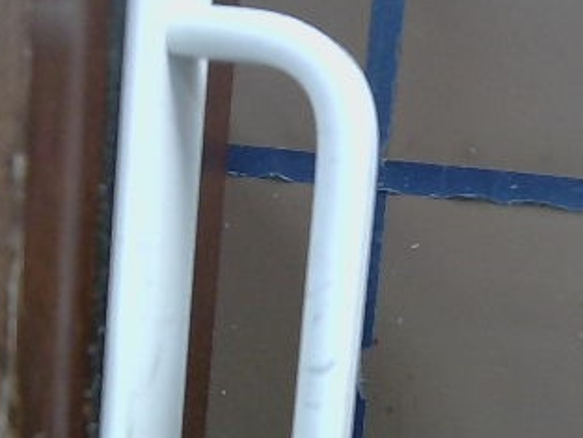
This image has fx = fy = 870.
* **the point at x=192, y=187 depth estimate (millimeters):** 130
* **closer one (the point at x=92, y=179, the point at x=360, y=399):** point at x=92, y=179
* **closer to viewer the point at x=189, y=198 vs the point at x=507, y=399:** point at x=189, y=198
* **range to the point at x=250, y=198 (millimeters):** 275
* **the point at x=269, y=246 distance from lens (millimeters):** 274
* **real distance the point at x=269, y=246 to the point at x=360, y=399 (millimeters):** 55
* **the point at x=250, y=198 ↔ the point at x=507, y=399 distance (millimeters):** 99
